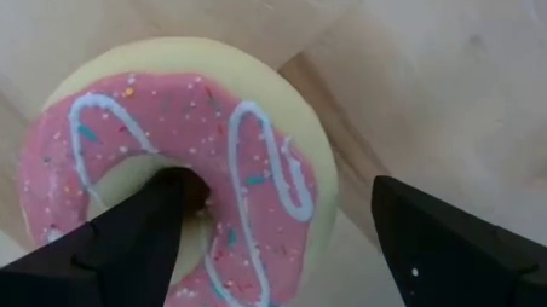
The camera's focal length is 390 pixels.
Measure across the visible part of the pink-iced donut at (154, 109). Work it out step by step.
True span ≈ 7.4 cm
Edge pixels: (59, 88), (308, 266)
Span in pixels = sqrt((308 - 59)^2 + (266 - 88)^2) = 306 px
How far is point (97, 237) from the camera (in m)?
0.069
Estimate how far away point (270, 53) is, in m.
0.111
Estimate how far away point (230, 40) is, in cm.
11.0
